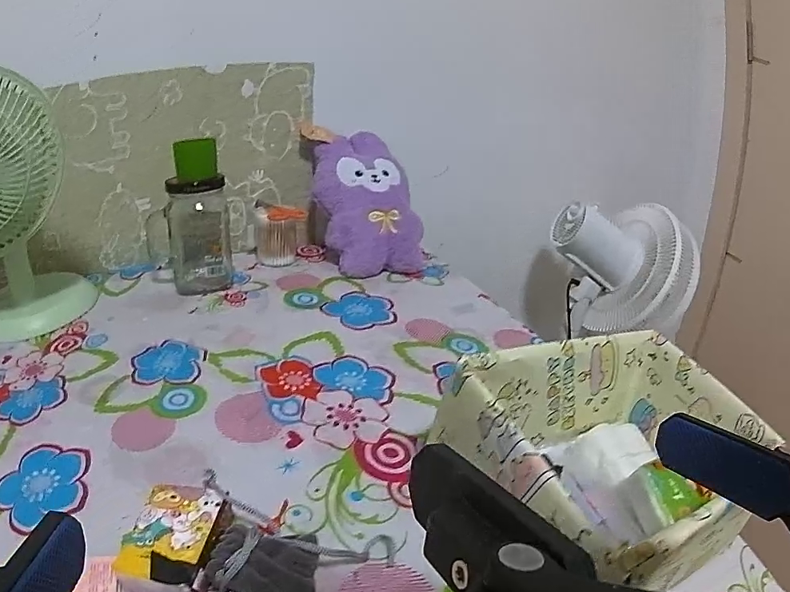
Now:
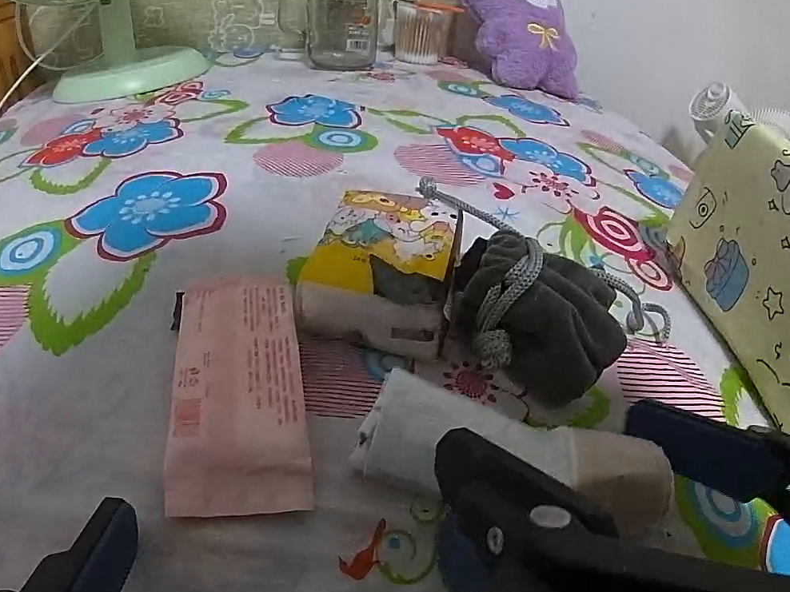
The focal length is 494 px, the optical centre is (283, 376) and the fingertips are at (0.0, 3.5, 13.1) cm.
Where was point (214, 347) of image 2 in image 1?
out of view
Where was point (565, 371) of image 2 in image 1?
out of view
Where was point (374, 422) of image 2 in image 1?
out of view
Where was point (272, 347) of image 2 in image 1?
out of view
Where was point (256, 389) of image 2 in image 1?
out of view
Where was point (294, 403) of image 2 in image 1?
out of view
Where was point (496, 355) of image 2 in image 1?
out of view
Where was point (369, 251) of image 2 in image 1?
[151, 548]
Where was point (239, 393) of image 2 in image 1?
out of view
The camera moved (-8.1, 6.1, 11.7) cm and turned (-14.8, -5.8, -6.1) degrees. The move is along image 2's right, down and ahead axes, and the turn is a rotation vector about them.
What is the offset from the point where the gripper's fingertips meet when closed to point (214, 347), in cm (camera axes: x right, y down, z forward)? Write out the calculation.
In image 1: out of view, so can't triangulate
Depth ~ 15.3 cm
Right of the camera = (x - centre x) * depth / focal length = (214 - 283) * 15.3 / 494 = -2.1 cm
Down from the camera = (y - centre y) * depth / focal length = (347 - 376) * 15.3 / 494 = -0.9 cm
Offset = (right, down, depth) - fingertips = (-2.1, -0.9, 15.3) - (0.0, 3.5, 13.1) = (-2.1, -4.4, 2.2) cm
Between the fingers? no
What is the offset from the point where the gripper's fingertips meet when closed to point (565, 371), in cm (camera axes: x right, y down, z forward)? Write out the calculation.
In image 1: out of view, so can't triangulate
Depth ~ 13.6 cm
Right of the camera ~ 8.8 cm
Down from the camera ~ -0.2 cm
Offset = (right, down, depth) - fingertips = (8.8, -0.2, 13.6) - (0.0, 3.5, 13.1) = (8.8, -3.7, 0.5) cm
Between the fingers? no
